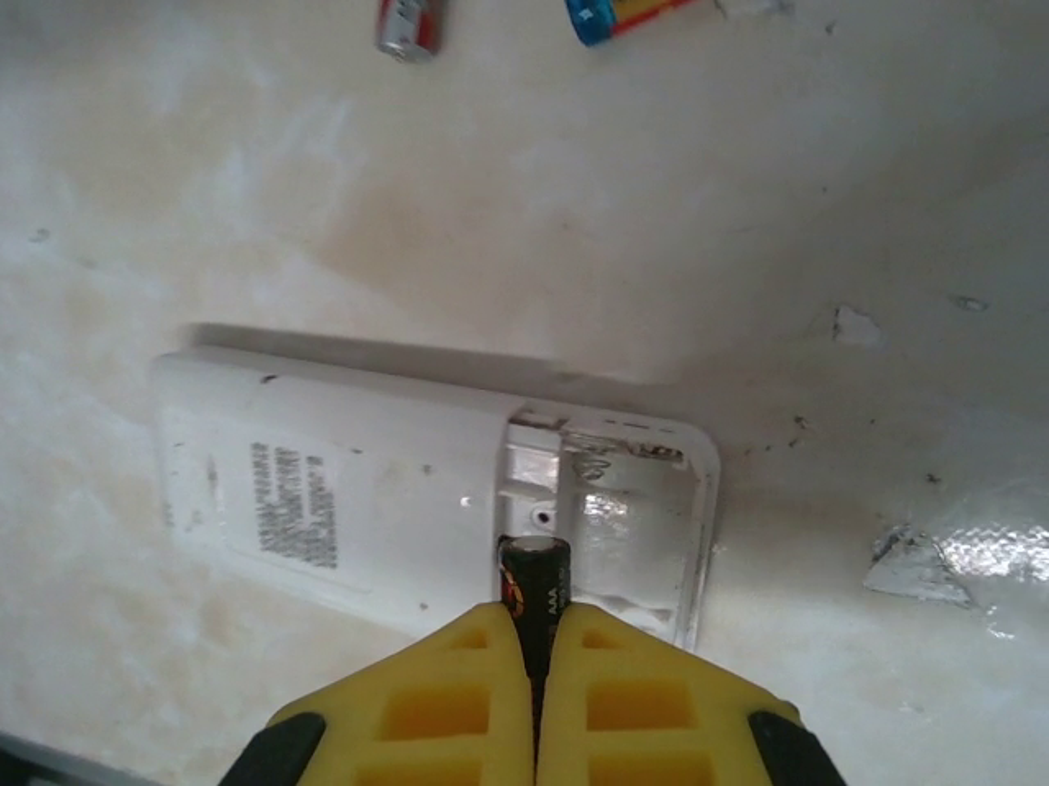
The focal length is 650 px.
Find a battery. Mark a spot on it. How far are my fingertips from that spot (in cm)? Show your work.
Where the fingertips would meet: pixel (529, 643), depth ~ 9.3 cm
Battery: pixel (410, 23), depth ~ 11.3 cm
Ahead = object depth - fingertip depth = 11.3 - 9.3 = 2.0 cm
Right of the fingertips ~ -2.1 cm
Down from the fingertips ~ -10.2 cm
Total distance = sqrt(ahead**2 + right**2 + down**2) = sqrt(2.0**2 + (-2.1)**2 + (-10.2)**2) = 10.6 cm
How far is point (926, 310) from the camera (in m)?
0.099
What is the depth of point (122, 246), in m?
0.161
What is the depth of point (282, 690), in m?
0.176
